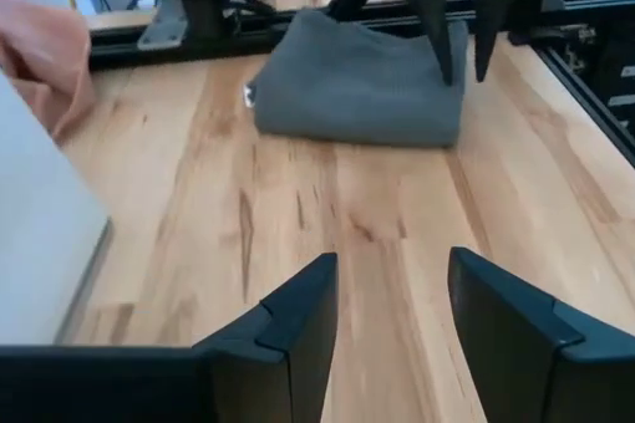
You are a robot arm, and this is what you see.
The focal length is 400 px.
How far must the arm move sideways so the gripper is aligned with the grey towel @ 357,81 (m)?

0.008m to the left

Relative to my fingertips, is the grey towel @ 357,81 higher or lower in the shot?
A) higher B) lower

A) higher

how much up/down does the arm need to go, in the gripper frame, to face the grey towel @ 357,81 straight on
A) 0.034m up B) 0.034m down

A) 0.034m up

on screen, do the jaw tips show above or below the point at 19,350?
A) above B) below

A) above

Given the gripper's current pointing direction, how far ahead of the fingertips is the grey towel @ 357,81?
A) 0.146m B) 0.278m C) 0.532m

B) 0.278m

